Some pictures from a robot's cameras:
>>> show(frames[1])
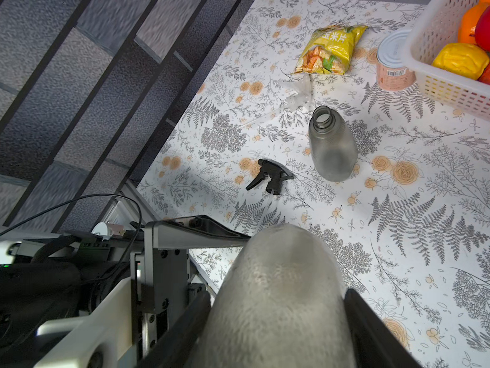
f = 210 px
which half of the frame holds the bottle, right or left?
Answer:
right
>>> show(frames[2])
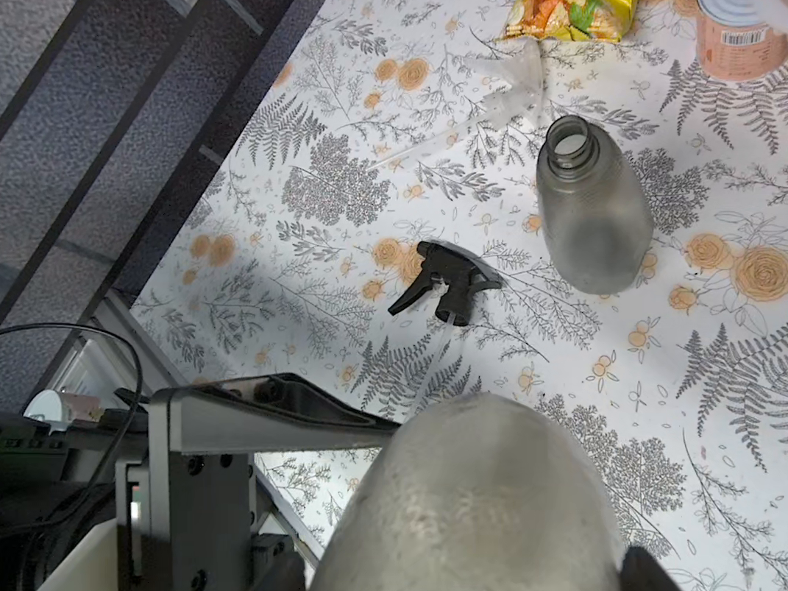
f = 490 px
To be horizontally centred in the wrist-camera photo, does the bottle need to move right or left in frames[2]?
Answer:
left
